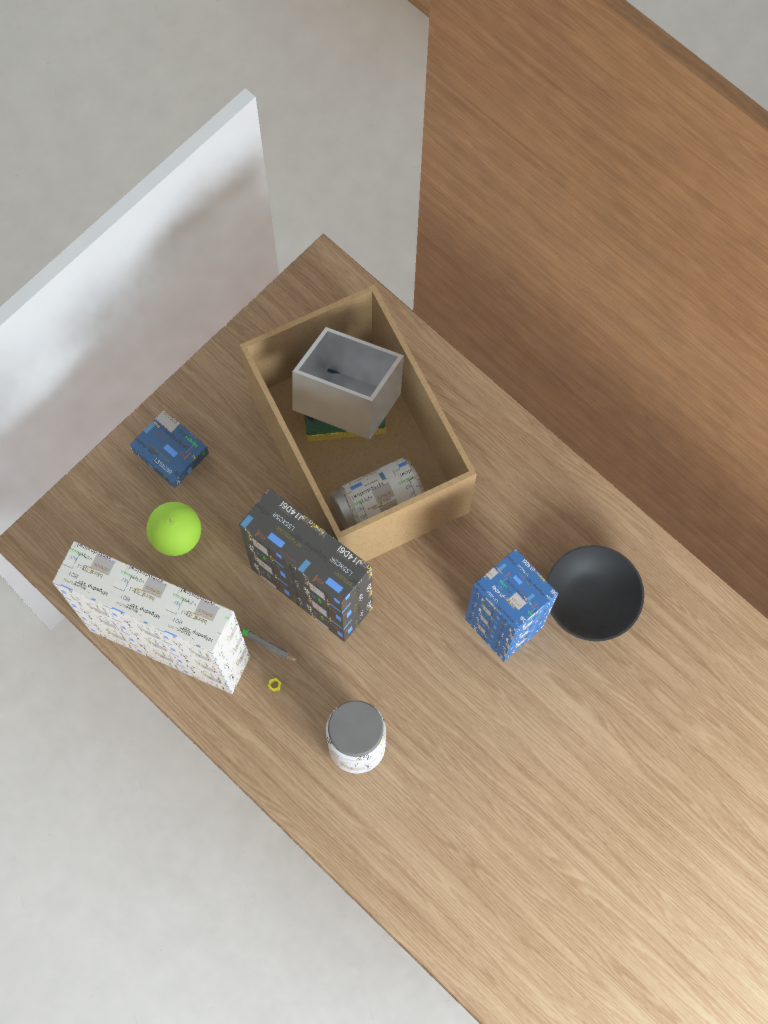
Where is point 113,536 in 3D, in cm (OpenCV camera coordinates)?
(-37.7, 3.4, 217.3)

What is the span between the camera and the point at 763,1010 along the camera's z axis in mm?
1990

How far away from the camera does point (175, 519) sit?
2.110 meters

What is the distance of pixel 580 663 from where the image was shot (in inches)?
83.58

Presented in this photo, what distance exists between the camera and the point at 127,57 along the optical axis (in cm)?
343.6

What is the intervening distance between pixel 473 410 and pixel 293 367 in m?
0.264

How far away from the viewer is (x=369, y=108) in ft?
11.158

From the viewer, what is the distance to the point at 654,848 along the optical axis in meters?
2.050

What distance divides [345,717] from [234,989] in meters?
1.115

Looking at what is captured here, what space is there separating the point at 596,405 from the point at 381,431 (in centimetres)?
59.2

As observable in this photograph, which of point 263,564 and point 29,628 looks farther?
point 29,628

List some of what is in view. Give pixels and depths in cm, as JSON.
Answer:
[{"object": "bin", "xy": [348, 388], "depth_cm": 210.5}]

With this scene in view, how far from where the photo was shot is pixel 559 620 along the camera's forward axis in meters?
2.111

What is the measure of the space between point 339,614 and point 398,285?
4.678 ft

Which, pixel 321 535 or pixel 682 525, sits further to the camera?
pixel 682 525

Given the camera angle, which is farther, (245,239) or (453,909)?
(245,239)

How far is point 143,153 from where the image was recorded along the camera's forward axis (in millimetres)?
3365

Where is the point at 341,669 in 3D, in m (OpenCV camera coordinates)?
(-0.058, 0.214, 2.119)
